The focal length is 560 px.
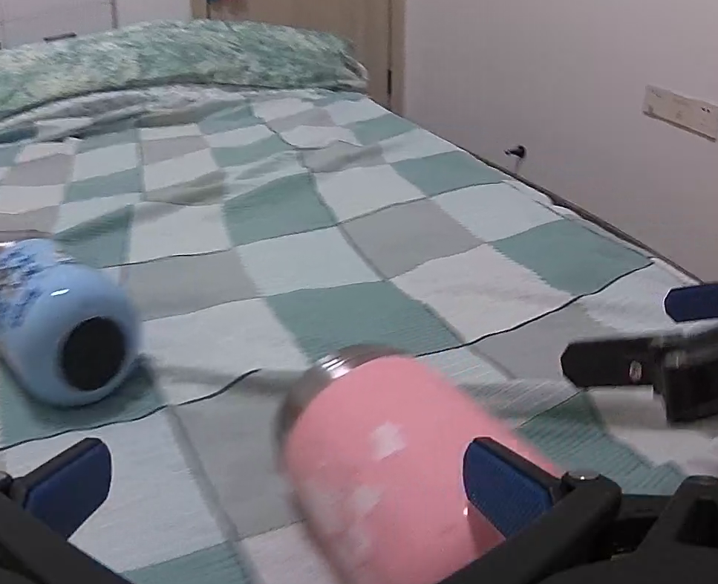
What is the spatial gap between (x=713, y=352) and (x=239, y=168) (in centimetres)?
57.9

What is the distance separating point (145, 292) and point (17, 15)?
1.87 metres

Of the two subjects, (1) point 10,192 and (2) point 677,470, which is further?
(1) point 10,192

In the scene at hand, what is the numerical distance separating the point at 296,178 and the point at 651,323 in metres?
0.39

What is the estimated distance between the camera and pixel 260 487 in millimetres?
249

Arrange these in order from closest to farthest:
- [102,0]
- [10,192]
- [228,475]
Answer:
1. [228,475]
2. [10,192]
3. [102,0]

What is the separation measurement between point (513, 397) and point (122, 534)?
206 mm

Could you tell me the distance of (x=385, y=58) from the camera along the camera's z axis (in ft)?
7.53

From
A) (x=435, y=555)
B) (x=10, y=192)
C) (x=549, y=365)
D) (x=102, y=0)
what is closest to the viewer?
(x=435, y=555)

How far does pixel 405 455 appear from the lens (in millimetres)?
178

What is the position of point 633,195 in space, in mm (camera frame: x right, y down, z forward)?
(808, -281, 1466)

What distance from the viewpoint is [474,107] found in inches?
80.53

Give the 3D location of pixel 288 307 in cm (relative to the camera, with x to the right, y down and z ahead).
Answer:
(-5.0, 1.1, 38.9)

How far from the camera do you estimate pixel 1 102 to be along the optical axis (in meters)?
0.78

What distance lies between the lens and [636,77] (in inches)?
52.53

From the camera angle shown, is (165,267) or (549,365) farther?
(165,267)

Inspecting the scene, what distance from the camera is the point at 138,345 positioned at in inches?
12.05

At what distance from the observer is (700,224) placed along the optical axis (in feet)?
4.16

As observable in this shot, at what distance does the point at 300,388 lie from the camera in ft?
0.72

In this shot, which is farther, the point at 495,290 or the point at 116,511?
the point at 495,290

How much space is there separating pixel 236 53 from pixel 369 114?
33.0 cm

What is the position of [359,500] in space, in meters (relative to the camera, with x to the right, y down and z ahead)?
(0.001, 0.069, 0.175)

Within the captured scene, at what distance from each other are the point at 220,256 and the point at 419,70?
6.927 feet
